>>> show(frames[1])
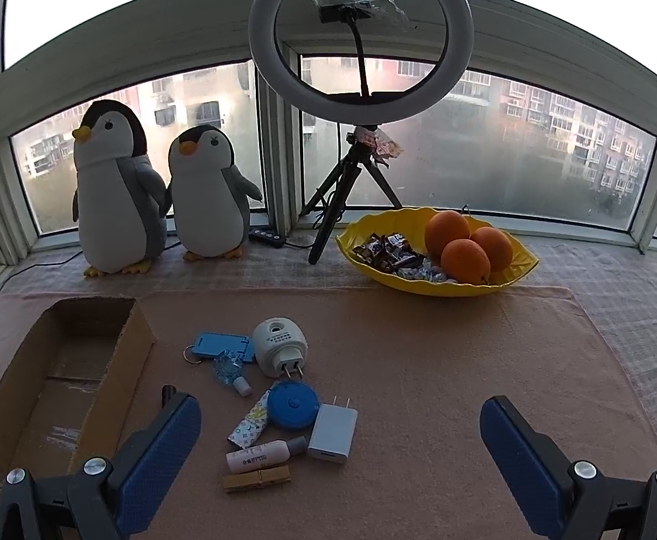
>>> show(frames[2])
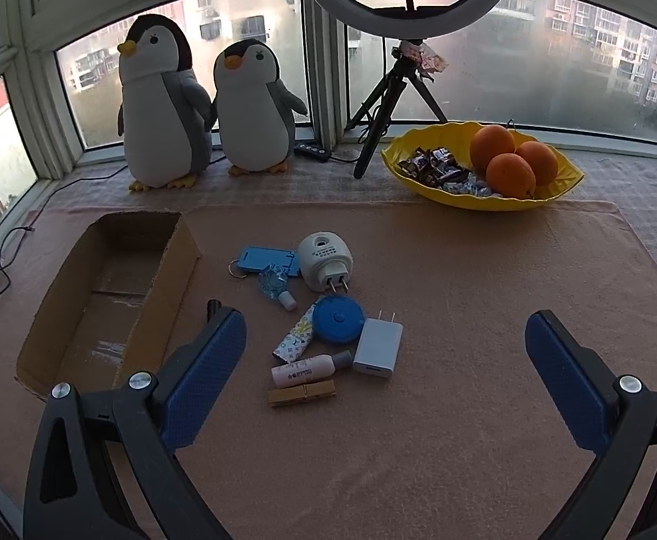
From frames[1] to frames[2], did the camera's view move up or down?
Down

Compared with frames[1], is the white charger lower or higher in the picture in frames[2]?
Higher

